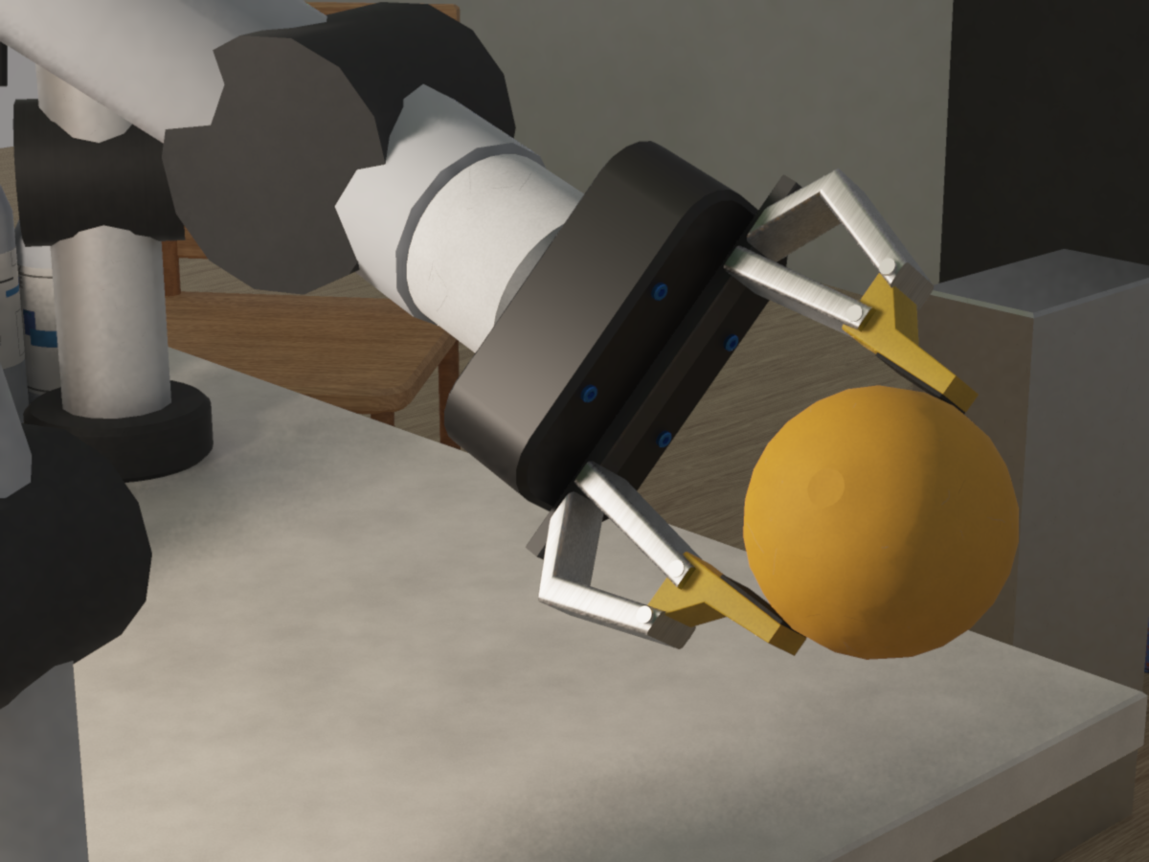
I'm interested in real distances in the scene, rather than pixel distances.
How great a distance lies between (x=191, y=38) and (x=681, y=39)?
178.31 inches

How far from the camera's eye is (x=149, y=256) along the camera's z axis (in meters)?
1.337

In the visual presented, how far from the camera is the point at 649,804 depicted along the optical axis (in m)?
0.950

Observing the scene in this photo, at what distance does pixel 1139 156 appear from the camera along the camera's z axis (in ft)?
9.211

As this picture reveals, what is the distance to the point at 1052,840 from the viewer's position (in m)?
2.431

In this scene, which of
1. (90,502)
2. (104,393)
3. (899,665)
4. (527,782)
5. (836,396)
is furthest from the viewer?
(104,393)

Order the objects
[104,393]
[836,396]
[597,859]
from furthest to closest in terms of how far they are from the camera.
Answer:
[104,393] > [597,859] > [836,396]

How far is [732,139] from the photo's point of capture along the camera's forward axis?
5.043 meters

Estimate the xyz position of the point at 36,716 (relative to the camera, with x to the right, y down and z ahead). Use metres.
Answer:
(-0.172, 0.091, 0.710)

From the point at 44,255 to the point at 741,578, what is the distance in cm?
52.9

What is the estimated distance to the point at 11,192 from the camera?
19.093ft

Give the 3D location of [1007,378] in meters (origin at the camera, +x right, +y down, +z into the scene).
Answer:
(0.432, -0.052, 2.216)

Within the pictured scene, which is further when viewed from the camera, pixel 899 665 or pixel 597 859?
pixel 899 665

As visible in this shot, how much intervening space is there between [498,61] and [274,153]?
202.01 inches

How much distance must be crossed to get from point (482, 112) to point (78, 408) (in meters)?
0.697

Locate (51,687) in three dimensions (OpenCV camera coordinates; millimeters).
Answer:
(-168, 82, 712)

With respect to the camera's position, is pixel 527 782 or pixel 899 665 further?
pixel 899 665

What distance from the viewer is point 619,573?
3.945 ft

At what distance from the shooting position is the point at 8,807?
71.1cm

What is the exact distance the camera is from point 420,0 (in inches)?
235.25

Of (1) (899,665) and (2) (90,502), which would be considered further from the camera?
(1) (899,665)

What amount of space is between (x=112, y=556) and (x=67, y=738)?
62 mm

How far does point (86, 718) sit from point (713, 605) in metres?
0.526
